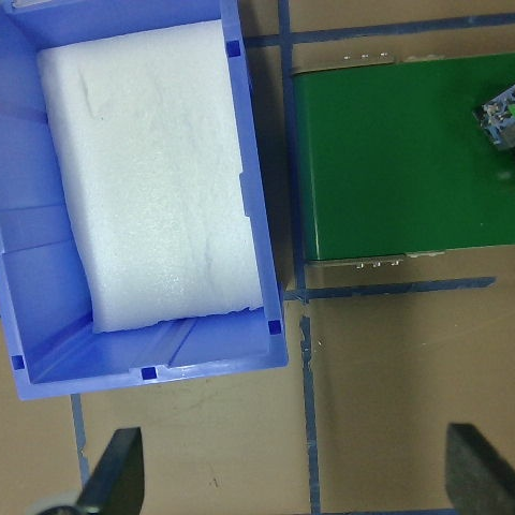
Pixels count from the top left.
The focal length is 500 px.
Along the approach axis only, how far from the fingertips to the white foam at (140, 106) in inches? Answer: Roughly 11.7 inches.
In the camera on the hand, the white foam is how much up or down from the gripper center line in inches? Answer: Target offset 6.3 inches up.
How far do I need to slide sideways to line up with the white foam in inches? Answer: Should be 4.5 inches to the left.
